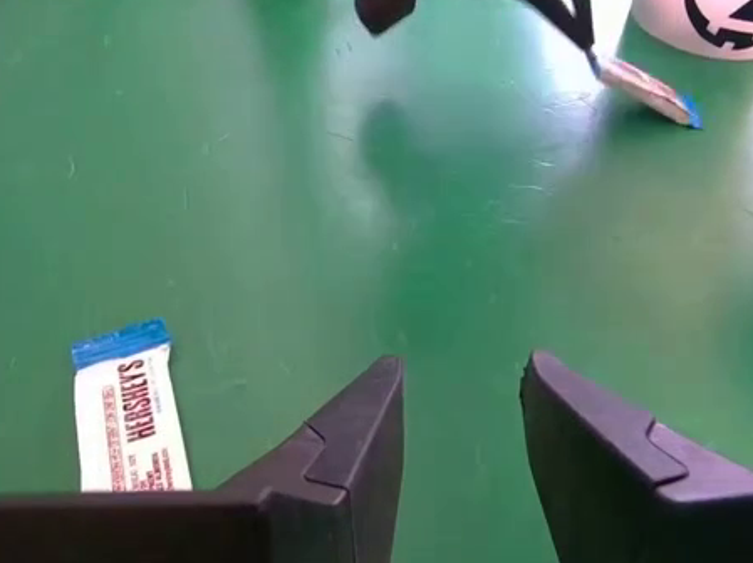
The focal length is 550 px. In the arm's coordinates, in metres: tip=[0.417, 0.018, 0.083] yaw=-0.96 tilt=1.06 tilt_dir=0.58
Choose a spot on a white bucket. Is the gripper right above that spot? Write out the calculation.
White bucket: at (727, 20)
Going straight down, the gripper lands at: (434, 514)
Error right in the picture ≈ 0.196 m
Error up in the picture ≈ 0.311 m
Picture right, in the arm's axes = (cos(yaw), sin(yaw)) = (cos(-0.96), sin(-0.96)) = (0.574, -0.819)
Picture up, in the arm's axes = (-sin(yaw), cos(yaw)) = (0.819, 0.574)
Move = error right × picture right + error up × picture up = 0.196 × (0.574, -0.819) + 0.311 × (0.819, 0.574) = (0.367, 0.018) m
New position = tip + move = (0.417, 0.018) + (0.367, 0.018) = (0.784, 0.036) m
Length of the move = √(0.367² + 0.018²) = 0.367 m
Lined up (within 0.02 m)? 0.367 ≥ 0.02, so no
